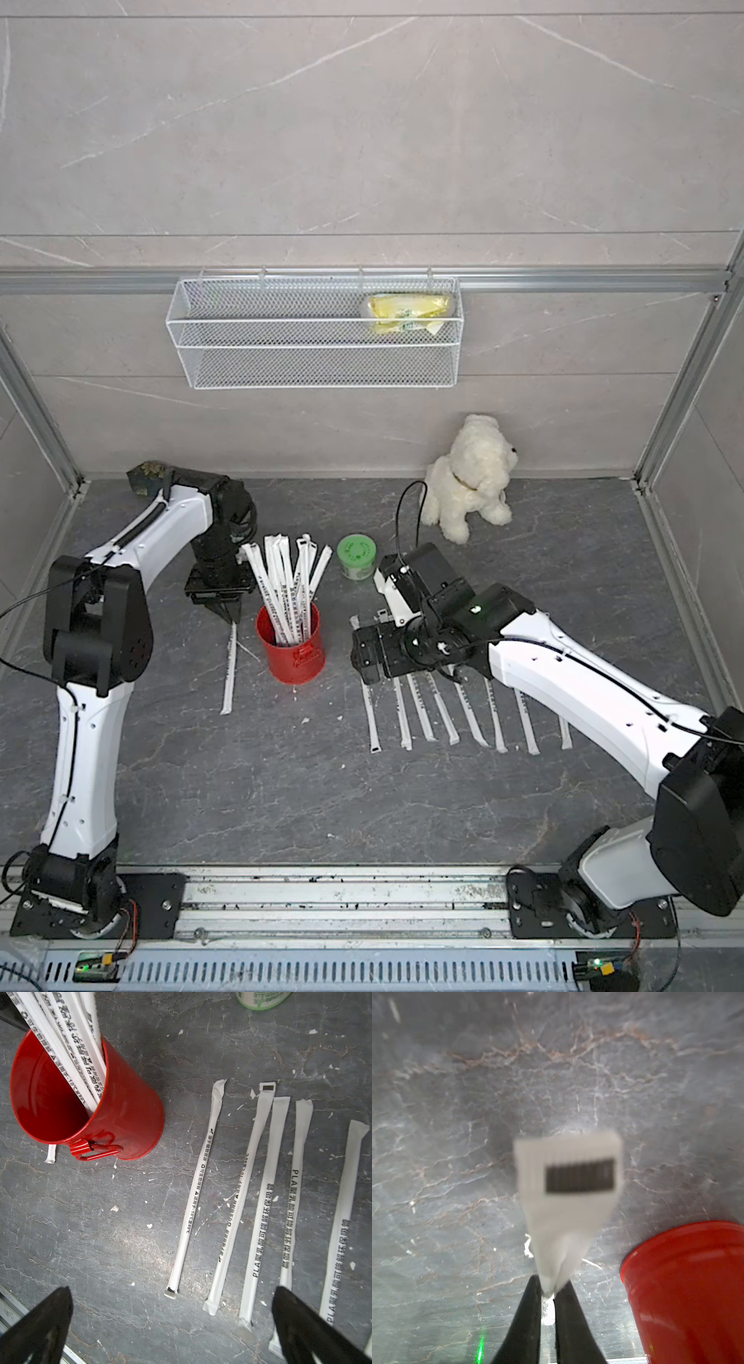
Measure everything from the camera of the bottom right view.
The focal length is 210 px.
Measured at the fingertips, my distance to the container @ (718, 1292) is 3 inches.
